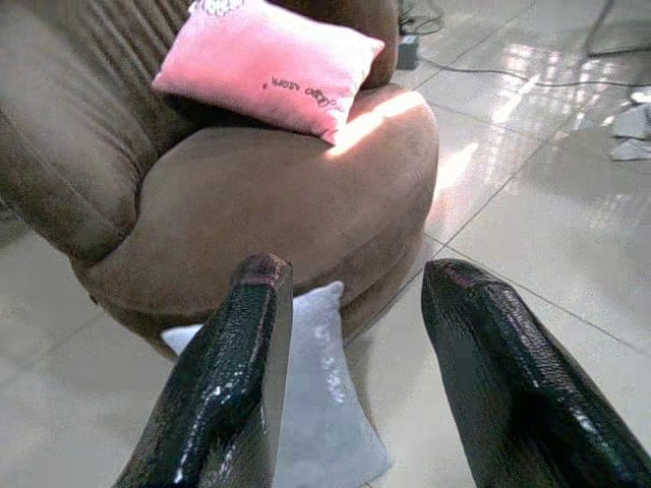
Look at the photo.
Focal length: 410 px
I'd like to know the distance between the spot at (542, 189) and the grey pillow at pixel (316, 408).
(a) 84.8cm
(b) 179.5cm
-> (a)
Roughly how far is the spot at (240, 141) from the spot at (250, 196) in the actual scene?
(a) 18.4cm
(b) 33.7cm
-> (a)
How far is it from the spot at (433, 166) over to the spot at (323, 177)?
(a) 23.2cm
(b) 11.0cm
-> (a)
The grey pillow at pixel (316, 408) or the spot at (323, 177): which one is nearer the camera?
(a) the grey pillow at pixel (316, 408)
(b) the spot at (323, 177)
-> (a)
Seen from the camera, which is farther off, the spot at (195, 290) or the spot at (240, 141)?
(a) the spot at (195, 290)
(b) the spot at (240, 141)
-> (b)
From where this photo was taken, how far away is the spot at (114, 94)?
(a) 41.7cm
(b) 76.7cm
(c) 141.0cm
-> (b)
